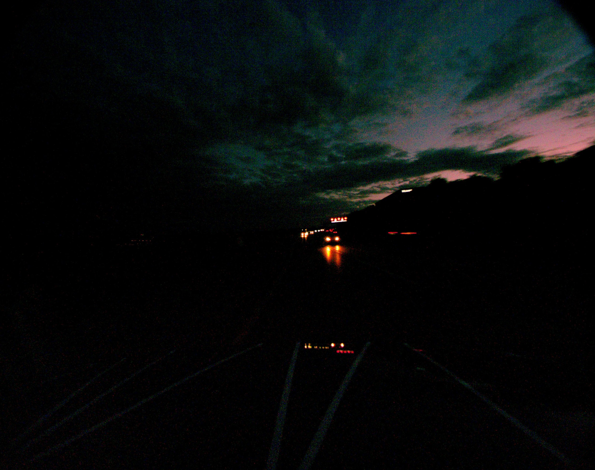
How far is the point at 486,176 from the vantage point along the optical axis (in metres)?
45.4

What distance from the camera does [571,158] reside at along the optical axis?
31.7 m

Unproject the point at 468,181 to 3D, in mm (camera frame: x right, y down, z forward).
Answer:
(38991, -12849, 47894)

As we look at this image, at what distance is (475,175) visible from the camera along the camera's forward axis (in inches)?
1863

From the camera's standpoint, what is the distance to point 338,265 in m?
10.6

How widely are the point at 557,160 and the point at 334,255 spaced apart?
138 feet

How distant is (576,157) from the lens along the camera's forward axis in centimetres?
2765

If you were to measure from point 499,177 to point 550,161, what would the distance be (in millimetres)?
7789

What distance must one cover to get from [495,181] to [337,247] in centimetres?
4529

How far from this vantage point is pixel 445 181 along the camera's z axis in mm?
56366

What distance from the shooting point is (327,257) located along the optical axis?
1459cm

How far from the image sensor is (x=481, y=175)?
46.8 m

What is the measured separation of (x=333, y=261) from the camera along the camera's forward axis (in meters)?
12.1

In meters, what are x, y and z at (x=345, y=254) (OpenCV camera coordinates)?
(3.53, 1.31, 15.61)

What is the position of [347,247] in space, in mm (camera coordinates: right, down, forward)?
(5425, 1094, 23151)
